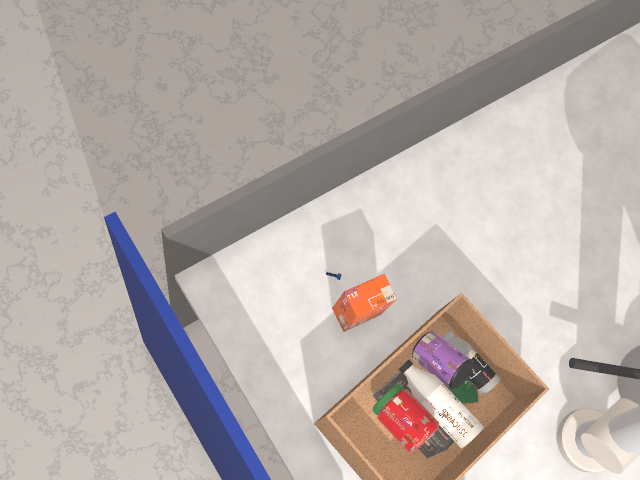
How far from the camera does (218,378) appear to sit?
240.1 centimetres

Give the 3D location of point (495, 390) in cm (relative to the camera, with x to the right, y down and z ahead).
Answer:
(38.6, 33.1, 185.2)

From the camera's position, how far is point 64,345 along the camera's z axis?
2.367m

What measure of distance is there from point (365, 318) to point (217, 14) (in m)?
1.380

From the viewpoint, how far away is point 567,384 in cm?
188.3

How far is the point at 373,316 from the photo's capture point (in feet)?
5.987

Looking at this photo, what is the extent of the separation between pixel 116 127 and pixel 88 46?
29.0 cm

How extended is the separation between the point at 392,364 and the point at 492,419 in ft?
0.813

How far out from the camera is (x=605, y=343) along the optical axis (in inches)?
75.75

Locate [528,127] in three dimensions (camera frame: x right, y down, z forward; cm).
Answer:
(51.0, -27.5, 206.0)

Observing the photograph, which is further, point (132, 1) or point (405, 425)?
point (132, 1)

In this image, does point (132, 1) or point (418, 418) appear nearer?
point (418, 418)

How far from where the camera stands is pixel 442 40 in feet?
9.299

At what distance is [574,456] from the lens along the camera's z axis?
1.801m

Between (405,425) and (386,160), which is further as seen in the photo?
(386,160)

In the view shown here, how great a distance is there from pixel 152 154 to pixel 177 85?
246 mm

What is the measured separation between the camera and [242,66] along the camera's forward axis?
106.27 inches
